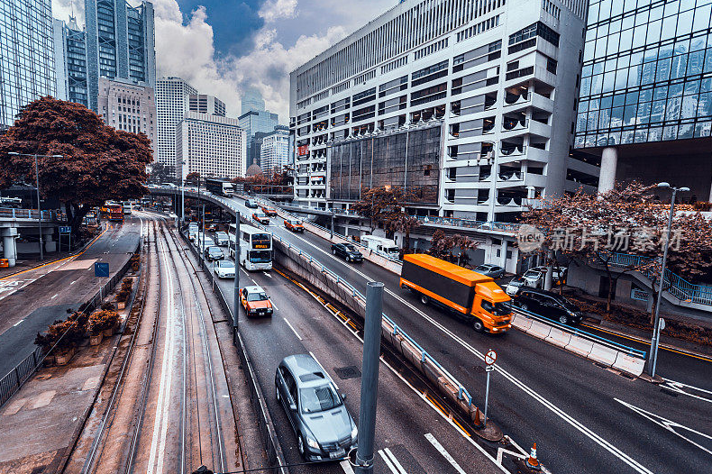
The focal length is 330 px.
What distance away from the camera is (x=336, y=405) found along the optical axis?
1143 cm

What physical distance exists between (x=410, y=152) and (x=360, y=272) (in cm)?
3386

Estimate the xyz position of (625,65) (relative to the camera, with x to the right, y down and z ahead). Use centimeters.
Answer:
(2851, -1817, 3459)

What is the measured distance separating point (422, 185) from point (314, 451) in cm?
5201

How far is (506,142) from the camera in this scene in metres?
47.2

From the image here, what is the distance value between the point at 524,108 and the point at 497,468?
46.2 m

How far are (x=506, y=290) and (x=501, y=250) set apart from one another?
12.4m

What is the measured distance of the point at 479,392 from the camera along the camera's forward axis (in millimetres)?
14803

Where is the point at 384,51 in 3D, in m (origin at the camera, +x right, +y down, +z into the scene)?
(6.14, -39.92, 70.60)

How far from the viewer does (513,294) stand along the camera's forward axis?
29.4 m

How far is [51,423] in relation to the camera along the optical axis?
12.1 m

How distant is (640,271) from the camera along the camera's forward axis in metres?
23.6

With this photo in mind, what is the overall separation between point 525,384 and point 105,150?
51.8 metres

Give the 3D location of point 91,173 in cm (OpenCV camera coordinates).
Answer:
(-3122, -749, 3869)

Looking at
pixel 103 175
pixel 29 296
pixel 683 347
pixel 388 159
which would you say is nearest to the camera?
pixel 683 347

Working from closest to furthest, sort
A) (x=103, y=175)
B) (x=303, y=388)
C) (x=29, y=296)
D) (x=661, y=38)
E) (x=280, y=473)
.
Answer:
(x=280, y=473) → (x=303, y=388) → (x=29, y=296) → (x=661, y=38) → (x=103, y=175)

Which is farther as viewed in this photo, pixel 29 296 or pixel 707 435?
pixel 29 296

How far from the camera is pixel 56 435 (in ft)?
37.6

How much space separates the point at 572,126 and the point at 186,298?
55941mm

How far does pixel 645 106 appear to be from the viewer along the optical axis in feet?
109

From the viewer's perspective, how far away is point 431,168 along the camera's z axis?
2226 inches

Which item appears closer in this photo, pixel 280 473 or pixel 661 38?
pixel 280 473

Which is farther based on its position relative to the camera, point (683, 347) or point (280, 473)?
point (683, 347)
